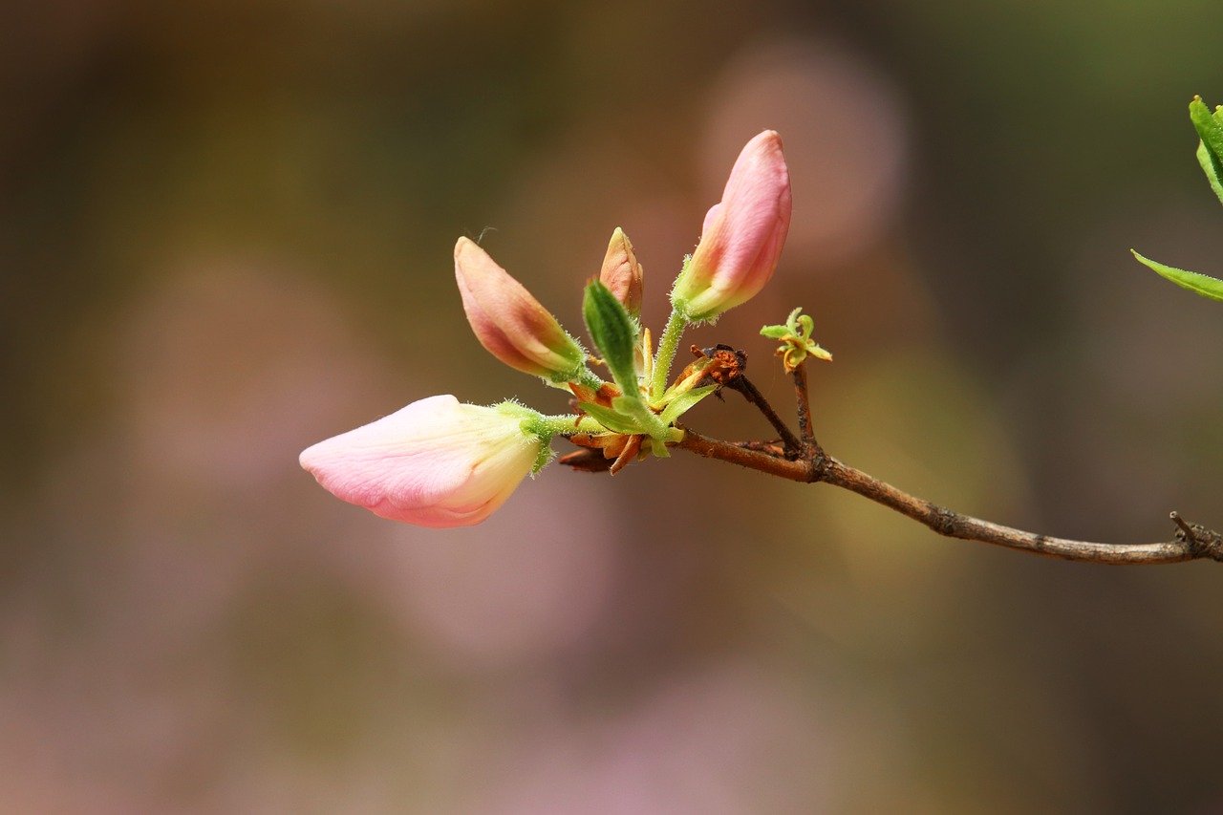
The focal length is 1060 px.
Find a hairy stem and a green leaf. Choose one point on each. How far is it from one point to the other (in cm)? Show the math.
Hairy stem: at (667, 353), depth ≈ 10.7 cm
Green leaf: at (612, 335), depth ≈ 9.7 cm
Offset across the image ≈ 0.6 cm
Depth offset = 10.7 − 9.7 = 1.0 cm
Straight-line distance = √(offset across the image² + depth offset²) = √(0.6² + 1.0²) = 1.2 cm
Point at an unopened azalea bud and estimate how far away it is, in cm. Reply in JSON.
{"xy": [429, 461], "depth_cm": 10.6}
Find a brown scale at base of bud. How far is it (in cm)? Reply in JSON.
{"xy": [603, 452], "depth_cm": 11.2}
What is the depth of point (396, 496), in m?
0.10
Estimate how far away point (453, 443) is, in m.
0.11
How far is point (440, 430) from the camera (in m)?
0.11
